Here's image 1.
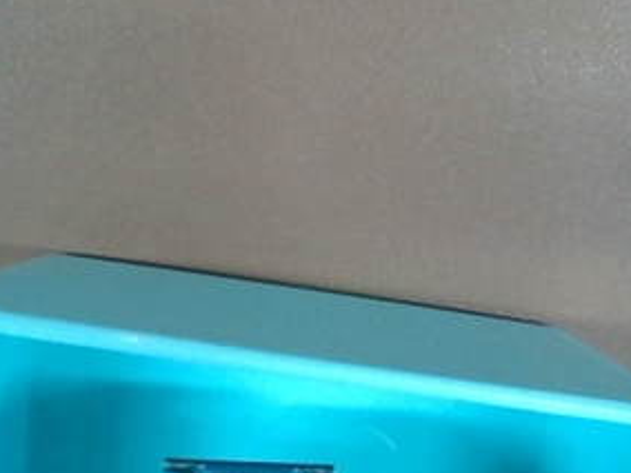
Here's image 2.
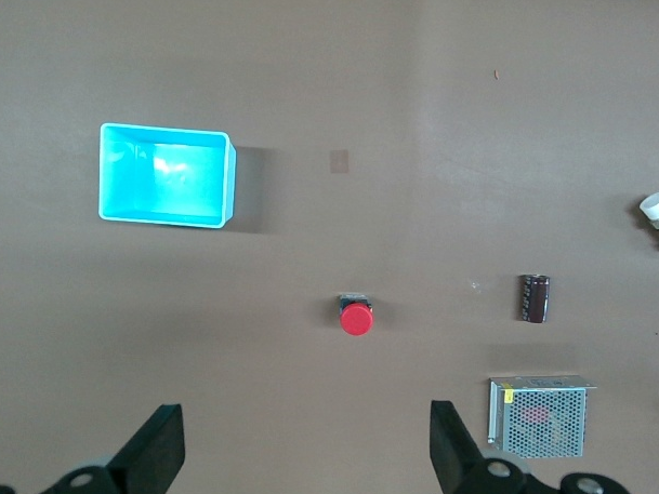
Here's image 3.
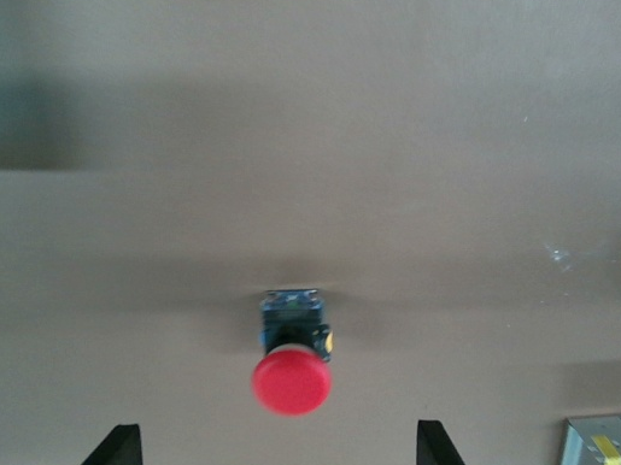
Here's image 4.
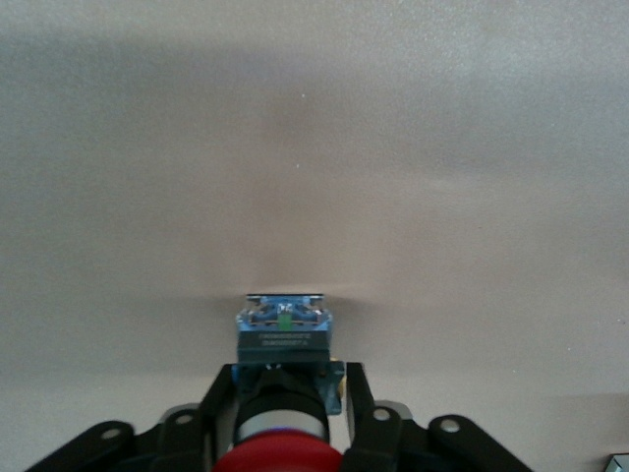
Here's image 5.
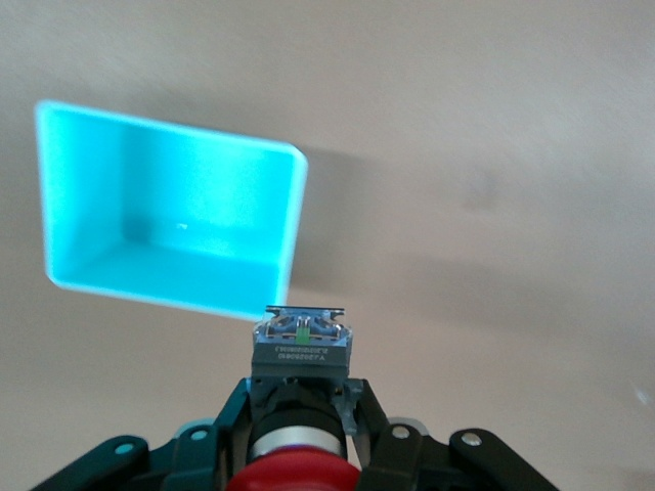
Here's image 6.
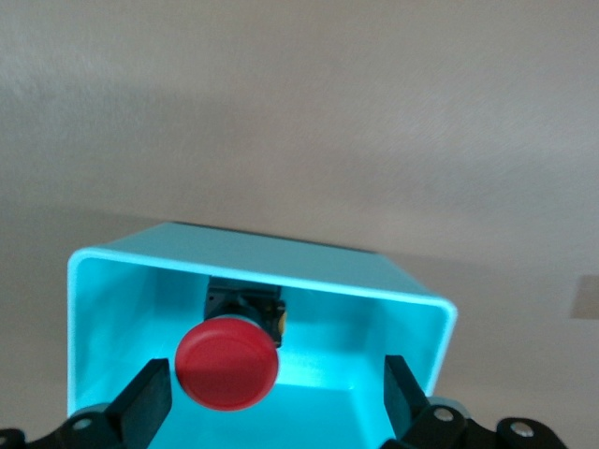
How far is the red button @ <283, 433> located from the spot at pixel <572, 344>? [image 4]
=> 6.1 in
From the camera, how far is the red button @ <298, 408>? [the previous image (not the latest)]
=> 4.8 in
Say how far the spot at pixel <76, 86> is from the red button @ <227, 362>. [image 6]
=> 6.0 in
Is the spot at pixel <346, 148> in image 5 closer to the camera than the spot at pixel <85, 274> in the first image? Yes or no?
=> no
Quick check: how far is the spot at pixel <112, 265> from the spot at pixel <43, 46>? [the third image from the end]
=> 3.0 in
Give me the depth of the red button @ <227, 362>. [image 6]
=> 5.0 in
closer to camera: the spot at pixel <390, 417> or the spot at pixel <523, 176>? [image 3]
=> the spot at pixel <523, 176>
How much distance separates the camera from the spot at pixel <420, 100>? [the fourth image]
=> 5.1 in
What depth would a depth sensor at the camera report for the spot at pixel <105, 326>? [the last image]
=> 6.1 in
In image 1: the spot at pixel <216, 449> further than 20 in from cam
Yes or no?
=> no
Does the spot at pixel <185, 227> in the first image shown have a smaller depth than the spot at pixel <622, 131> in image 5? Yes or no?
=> yes
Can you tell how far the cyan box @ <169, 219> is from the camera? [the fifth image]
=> 11.8 in
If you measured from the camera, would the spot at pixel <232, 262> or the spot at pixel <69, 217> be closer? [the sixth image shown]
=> the spot at pixel <232, 262>
